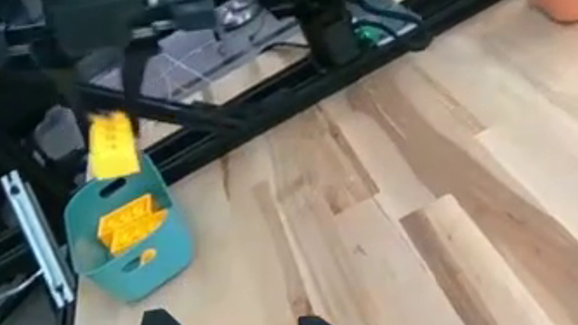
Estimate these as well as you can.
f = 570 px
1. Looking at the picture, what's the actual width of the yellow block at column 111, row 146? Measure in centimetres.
roughly 3.6 centimetres
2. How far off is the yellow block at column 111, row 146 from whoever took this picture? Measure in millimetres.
About 440 millimetres from the camera.
